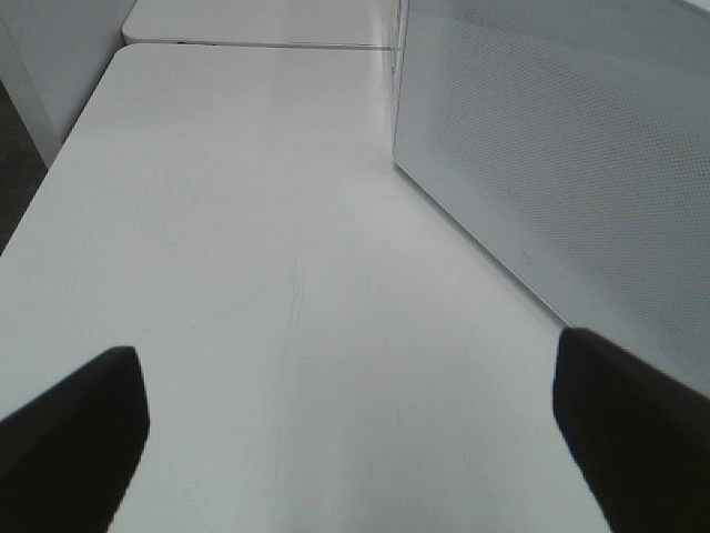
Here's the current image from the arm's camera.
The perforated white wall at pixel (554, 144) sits 369 mm from the camera.
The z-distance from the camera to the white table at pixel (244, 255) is 479 mm.
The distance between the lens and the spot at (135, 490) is 348 mm.
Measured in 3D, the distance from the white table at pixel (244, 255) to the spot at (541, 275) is 249 mm.
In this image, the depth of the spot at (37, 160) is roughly 703 mm.
